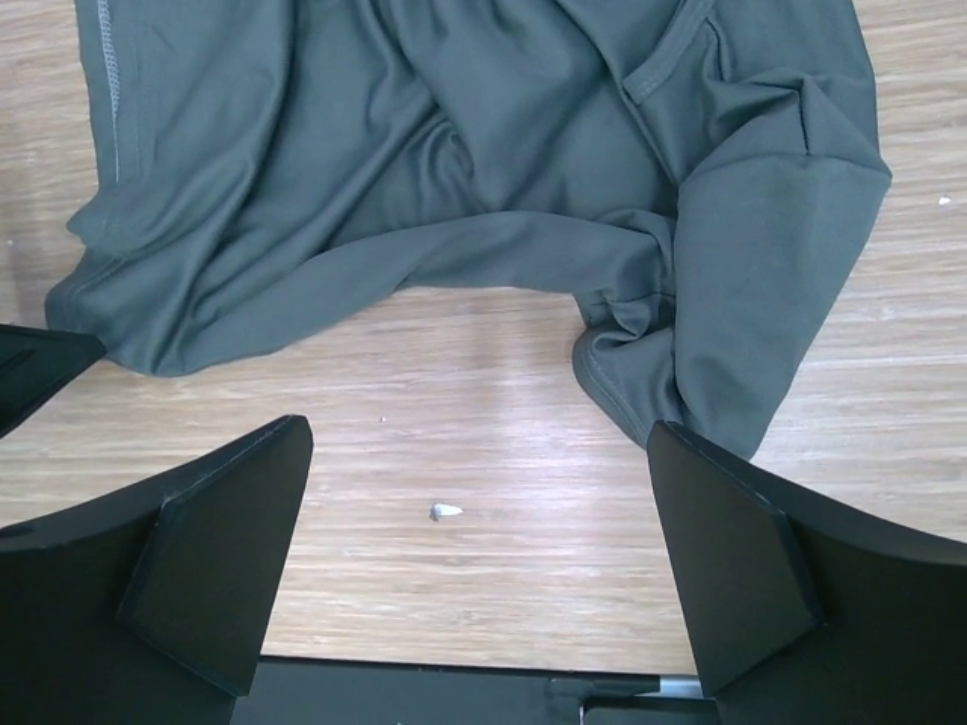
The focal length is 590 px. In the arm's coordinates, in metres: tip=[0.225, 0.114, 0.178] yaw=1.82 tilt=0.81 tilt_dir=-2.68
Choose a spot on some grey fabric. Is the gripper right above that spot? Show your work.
Grey fabric: pixel (667, 162)
Going straight down, the gripper lands at: (548, 369)
Offset right in the picture ≈ 0.056 m
Offset up in the picture ≈ 0.101 m
Picture right, in the arm's axes = (cos(yaw), sin(yaw)) = (cos(1.82), sin(1.82)) = (-0.247, 0.969)
Picture up, in the arm's axes = (-sin(yaw), cos(yaw)) = (-0.969, -0.247)
Move = offset right · picture right + offset up · picture up = 0.056 · (-0.247, 0.969) + 0.101 · (-0.969, -0.247) = (-0.112, 0.029) m
New position = tip + move = (0.225, 0.114) + (-0.112, 0.029) = (0.113, 0.143) m
Length of the move = √((-0.112)² + 0.029²) = 0.116 m
Lined up (within 0.02 m)? 0.116 ≥ 0.02, so no
